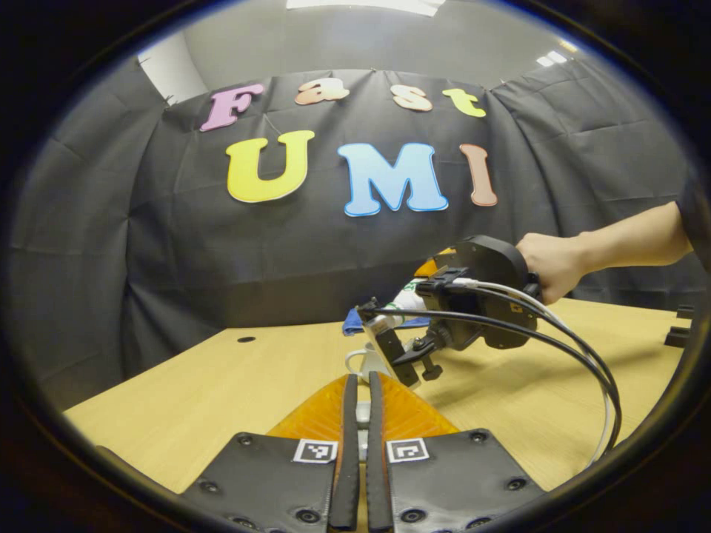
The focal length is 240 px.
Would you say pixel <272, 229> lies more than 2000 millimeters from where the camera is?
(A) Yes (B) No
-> (B)
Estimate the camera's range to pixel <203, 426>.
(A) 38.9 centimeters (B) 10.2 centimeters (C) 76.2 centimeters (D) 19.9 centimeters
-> (D)
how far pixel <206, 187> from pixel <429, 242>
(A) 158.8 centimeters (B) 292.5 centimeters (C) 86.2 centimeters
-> (C)
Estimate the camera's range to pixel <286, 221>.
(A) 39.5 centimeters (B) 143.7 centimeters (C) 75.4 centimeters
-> (C)
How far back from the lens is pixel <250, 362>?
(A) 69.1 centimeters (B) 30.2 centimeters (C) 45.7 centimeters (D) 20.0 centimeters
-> (C)
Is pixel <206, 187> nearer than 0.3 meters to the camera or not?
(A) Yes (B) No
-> (B)
